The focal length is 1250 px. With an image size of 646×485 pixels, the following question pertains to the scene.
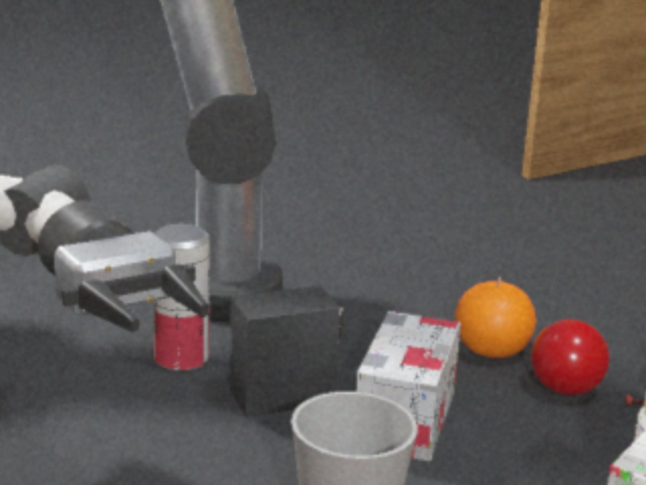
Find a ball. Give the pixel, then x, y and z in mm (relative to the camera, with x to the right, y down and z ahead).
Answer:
[570,356], at (221, 102, 1141)

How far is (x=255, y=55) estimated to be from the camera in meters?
2.246

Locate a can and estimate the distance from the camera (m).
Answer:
(172,320), 1.159 m

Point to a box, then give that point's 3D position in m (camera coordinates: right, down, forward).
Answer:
(414, 372), at (0.076, 0.109, 1.054)

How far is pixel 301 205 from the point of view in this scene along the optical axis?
1590 mm

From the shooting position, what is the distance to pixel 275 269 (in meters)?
1.323

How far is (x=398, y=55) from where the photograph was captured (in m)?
2.278

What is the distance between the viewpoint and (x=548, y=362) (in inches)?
45.28

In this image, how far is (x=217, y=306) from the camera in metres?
1.274

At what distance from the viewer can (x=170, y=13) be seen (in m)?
1.185

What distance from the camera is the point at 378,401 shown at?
0.951m
